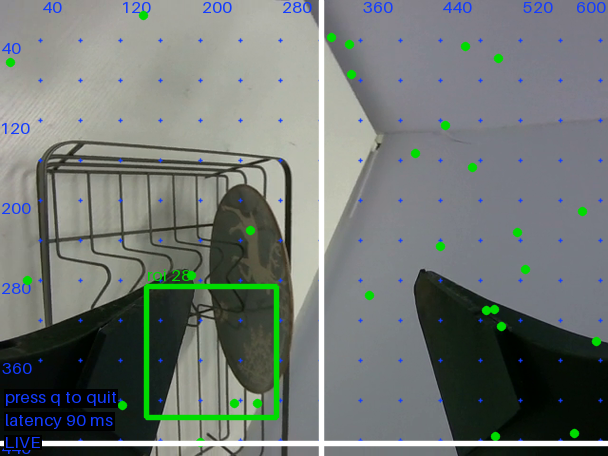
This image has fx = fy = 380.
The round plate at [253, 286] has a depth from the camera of 14.5 inches.
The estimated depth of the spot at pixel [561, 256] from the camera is 19.8 inches.
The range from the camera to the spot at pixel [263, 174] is 21.8 inches.
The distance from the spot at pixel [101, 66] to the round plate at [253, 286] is 10.5 inches.
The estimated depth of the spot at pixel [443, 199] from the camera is 25.9 inches.
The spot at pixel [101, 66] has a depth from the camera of 14.6 inches.
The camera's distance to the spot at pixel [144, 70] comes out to 16.0 inches.
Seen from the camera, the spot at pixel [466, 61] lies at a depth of 23.5 inches.
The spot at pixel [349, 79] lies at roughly 28.4 inches from the camera.
